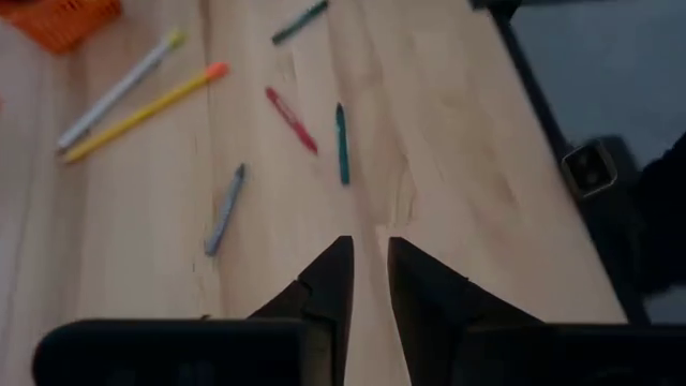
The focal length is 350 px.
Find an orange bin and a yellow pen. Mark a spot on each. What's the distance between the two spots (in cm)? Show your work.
Orange bin: pixel (58, 21), depth ≈ 33.9 cm
Yellow pen: pixel (97, 140), depth ≈ 32.5 cm
Difference across the image ≈ 12.9 cm
Depth difference = 33.9 - 32.5 = 1.4 cm
Straight-line distance = sqrt(difference across the image^2 + depth difference^2) = sqrt(12.9^2 + 1.4^2) = 13.0 cm
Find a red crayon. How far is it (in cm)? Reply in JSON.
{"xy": [292, 119], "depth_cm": 34.7}
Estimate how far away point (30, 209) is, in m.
0.302
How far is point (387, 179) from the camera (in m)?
0.332
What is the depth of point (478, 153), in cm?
34.8
